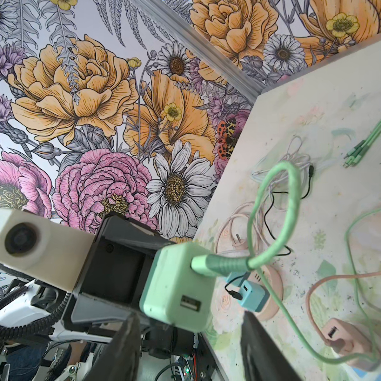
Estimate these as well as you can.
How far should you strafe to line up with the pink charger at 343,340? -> right by 158 mm
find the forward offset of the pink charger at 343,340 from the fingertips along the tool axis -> approximately 71 mm
